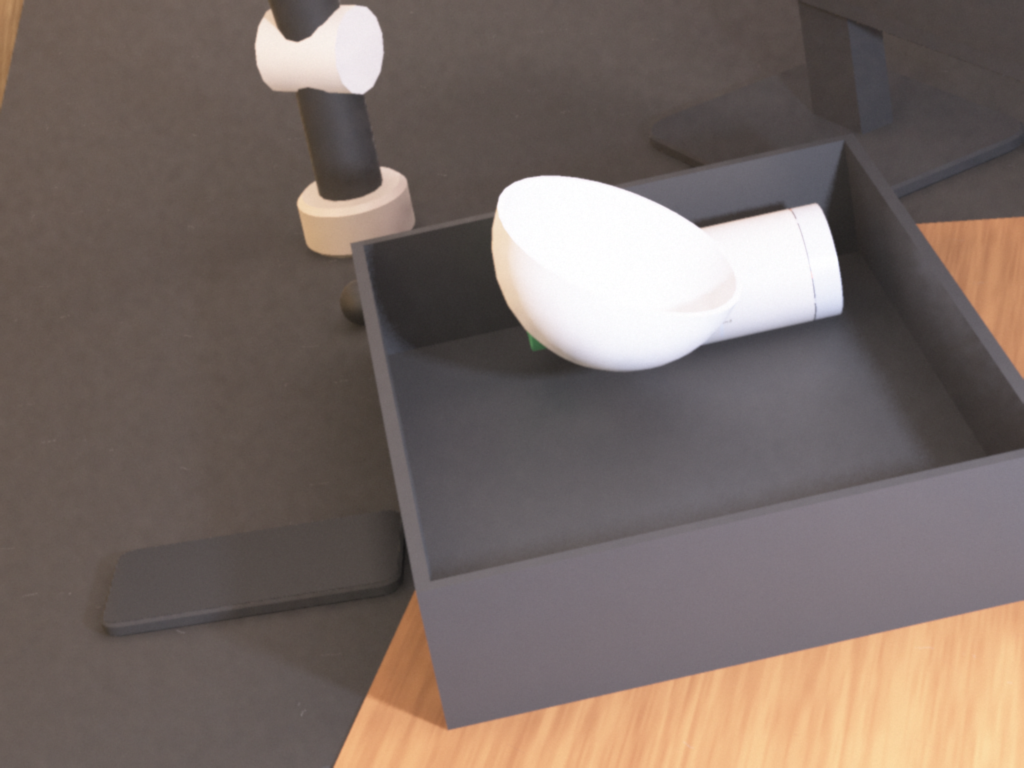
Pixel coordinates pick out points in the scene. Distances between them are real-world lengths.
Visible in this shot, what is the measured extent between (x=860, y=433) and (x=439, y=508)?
22.3cm

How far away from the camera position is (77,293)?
172.7 cm

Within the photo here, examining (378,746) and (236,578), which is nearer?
(378,746)

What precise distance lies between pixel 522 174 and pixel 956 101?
291 mm

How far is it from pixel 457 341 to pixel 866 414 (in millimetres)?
277

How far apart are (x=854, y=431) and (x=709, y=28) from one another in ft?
2.12

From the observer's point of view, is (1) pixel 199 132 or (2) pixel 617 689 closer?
(2) pixel 617 689

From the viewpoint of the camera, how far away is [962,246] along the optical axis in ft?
5.08

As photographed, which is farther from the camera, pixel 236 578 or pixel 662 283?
pixel 662 283

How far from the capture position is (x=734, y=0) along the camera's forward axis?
6.546ft

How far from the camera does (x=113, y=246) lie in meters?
1.79

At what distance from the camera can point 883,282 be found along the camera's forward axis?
150.5 centimetres

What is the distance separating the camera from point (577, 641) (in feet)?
3.91

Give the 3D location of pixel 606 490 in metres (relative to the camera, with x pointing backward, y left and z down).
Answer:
(-1.365, -0.049, 0.055)

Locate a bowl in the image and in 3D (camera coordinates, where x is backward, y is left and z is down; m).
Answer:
(613, 264), at (-1.452, -0.056, -0.066)

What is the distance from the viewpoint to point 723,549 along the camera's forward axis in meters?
1.18

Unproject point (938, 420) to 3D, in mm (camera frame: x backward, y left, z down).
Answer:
(-1368, -221, 19)

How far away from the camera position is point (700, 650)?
3.945 feet
